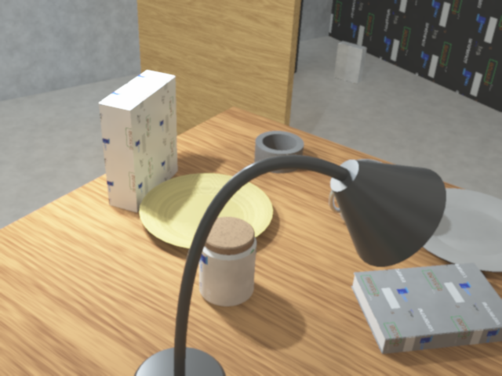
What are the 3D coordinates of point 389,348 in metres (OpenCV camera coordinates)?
(0.200, 0.233, 0.862)

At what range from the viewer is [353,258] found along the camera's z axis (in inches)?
41.16

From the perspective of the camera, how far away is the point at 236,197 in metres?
1.177

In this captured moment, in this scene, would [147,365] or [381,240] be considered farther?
[147,365]

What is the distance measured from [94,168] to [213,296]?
6.527 feet

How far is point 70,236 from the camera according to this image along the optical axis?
1062 millimetres

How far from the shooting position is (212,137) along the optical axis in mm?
1400

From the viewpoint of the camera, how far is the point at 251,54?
255.7 centimetres

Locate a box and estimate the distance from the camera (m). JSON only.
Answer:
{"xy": [139, 138], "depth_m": 1.069}

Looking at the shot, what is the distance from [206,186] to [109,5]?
256.4cm

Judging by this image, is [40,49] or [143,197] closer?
[143,197]

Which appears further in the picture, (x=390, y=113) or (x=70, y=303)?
(x=390, y=113)

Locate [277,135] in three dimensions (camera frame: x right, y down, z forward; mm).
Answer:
(59, -118, 1328)

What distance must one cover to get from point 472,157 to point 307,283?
230.6 centimetres

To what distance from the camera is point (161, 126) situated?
1.141m

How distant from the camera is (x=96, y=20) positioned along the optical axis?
3425 mm

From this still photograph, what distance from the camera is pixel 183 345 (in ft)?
2.433

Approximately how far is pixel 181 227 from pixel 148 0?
1.968 meters
